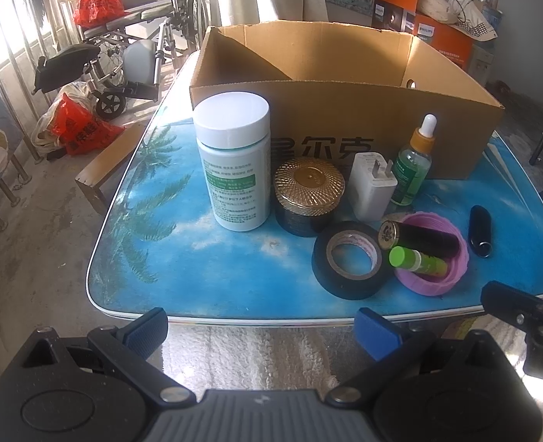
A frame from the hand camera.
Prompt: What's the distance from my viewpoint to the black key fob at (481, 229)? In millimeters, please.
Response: About 239 mm.

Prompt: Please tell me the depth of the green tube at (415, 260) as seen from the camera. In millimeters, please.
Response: About 190 mm.

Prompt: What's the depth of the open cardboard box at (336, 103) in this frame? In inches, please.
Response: About 8.6 in.

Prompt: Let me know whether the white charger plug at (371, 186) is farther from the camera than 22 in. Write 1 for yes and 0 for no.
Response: 0

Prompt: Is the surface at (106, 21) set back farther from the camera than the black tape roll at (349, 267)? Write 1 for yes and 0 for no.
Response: 1

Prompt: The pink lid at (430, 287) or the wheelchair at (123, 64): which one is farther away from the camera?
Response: The wheelchair.

